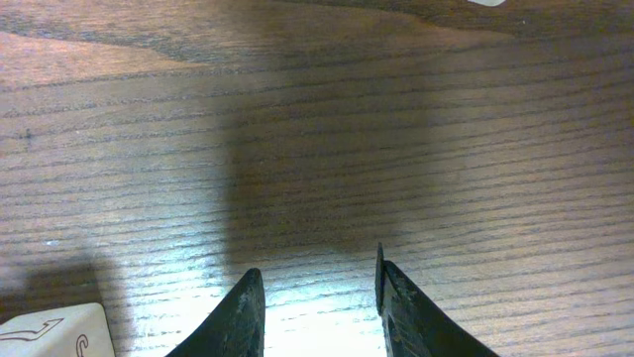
Would you say point (276, 128) lies more than 21 cm from where the camera is?
no
Give me the direct distance from point (276, 128) to point (379, 210). A rough figure will do.
approximately 5 cm
How far is point (475, 263) from where the picture was taken? A rough figure will do.
approximately 11 cm
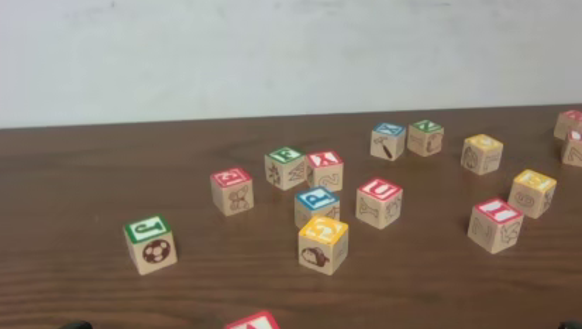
Would you say point (210, 141) lies more than 30 cm from where the camera is?
yes
Give me the direct distance from point (268, 62) to point (210, 141). A rough figure will do.
approximately 13 cm
How far is point (310, 127) from where the picture was taken? A rough figure will do.
approximately 60 cm
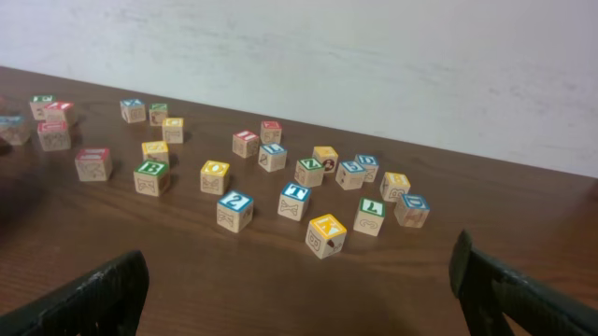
Would you say point (176, 14) lies more than 40 cm from where the camera is?
yes
Give me the direct distance from point (347, 171) to point (69, 143). A rough figure will do.
approximately 39 cm
How far is point (485, 261) from where the picture was taken? A rough figure will do.
approximately 8 cm
